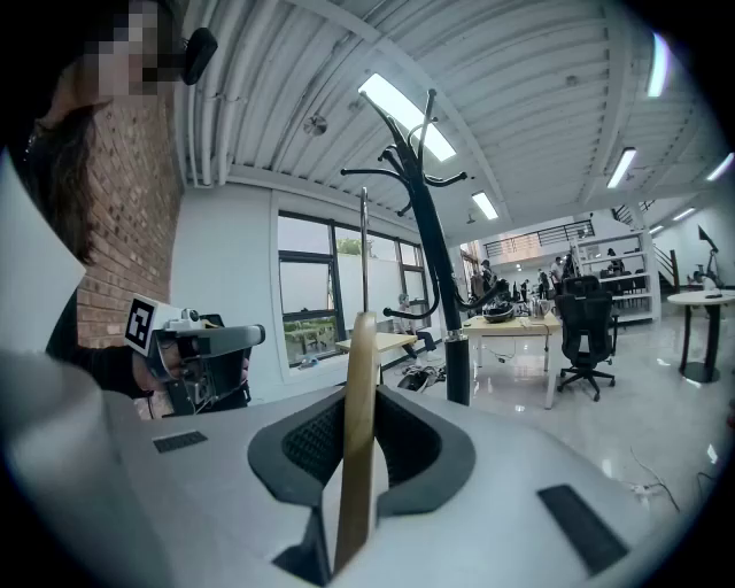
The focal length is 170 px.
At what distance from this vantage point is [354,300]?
2.87m

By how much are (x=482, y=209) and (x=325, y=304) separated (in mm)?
3158

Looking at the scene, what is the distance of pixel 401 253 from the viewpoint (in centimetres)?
372.9

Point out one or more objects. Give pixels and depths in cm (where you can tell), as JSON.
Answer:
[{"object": "rack", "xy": [431, 230], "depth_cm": 35.9}, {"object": "hanger", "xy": [357, 438]}]

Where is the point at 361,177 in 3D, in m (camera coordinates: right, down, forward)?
(-0.104, -1.698, 2.195)

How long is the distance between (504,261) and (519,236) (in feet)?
2.46

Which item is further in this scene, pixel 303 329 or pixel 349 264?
pixel 349 264

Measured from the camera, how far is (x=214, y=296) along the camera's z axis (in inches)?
55.58

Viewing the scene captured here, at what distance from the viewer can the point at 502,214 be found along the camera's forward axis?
3043mm

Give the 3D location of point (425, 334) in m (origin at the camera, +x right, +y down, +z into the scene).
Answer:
(1.012, 0.687, 2.961)

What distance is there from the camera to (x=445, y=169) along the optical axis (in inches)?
81.63

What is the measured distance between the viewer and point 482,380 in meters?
1.89

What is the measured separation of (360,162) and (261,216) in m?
1.41

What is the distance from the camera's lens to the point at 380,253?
11.098 feet

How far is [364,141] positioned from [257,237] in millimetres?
1636

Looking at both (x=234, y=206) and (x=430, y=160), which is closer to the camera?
(x=234, y=206)

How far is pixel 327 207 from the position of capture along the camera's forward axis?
2.43m

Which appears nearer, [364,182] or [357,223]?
[364,182]
